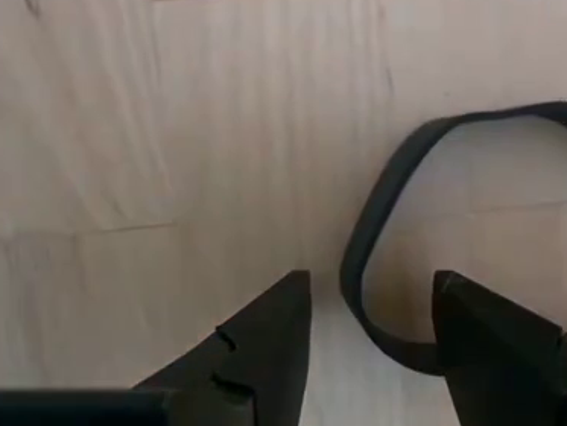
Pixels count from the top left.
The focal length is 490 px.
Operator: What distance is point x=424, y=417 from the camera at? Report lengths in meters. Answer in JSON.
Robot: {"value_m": 0.115}
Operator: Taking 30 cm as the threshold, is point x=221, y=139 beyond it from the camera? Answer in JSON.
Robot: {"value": false}
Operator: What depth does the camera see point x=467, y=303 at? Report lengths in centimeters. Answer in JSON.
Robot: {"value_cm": 8.5}
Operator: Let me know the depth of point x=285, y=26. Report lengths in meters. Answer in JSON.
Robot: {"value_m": 0.103}
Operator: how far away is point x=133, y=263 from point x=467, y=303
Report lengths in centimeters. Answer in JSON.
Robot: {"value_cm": 6.9}
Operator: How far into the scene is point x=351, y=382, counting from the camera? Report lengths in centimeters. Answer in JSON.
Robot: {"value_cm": 11.3}
